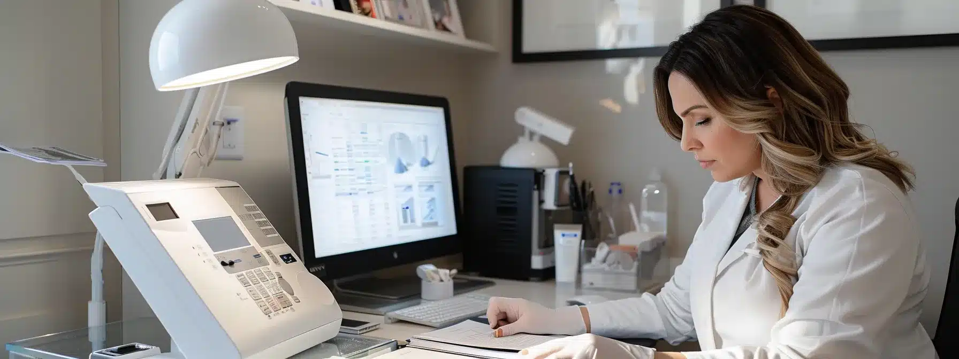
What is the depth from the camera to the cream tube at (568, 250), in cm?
202.3
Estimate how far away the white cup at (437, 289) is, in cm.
177.7
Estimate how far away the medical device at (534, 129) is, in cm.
219.5
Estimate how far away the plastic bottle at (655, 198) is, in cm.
220.3
